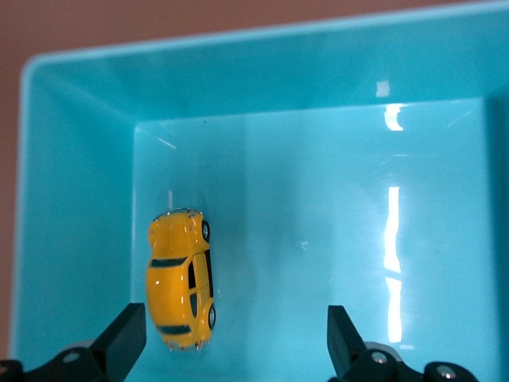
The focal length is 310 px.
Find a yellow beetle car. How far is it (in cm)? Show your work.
Location: (179, 272)
Edge pixels: (174, 209), (183, 347)
Span in the image = √((183 − 174)² + (347 − 209)²) = 138 px
Actual span ≈ 10.0 cm
Depth = focal length × actual span ÷ span in the image = 310 × 10.0 ÷ 138 = 22.5 cm
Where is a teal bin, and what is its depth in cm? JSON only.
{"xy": [336, 147], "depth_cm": 23.8}
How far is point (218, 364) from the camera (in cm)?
24.8
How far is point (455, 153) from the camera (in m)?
0.222
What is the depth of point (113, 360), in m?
0.118
